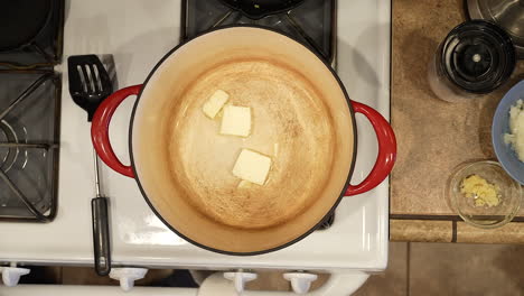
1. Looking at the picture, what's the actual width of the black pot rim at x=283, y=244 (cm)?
26.4 cm.
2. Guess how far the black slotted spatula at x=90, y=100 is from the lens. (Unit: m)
0.975 m.
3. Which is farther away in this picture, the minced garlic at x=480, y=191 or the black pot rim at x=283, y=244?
The minced garlic.
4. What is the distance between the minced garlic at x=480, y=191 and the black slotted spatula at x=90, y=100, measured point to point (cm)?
53.1 cm.
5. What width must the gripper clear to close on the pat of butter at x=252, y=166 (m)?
0.036 m.
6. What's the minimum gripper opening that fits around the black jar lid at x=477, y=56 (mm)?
96 mm.
